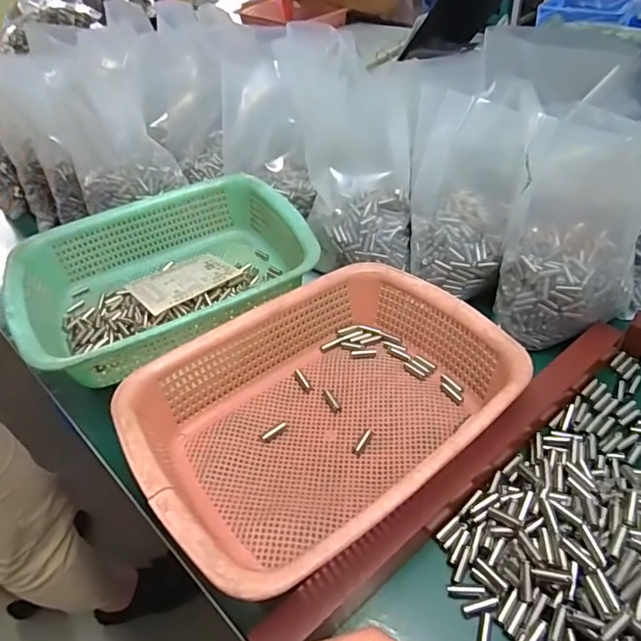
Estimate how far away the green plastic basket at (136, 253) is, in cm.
53.3
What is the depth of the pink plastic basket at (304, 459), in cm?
40.6
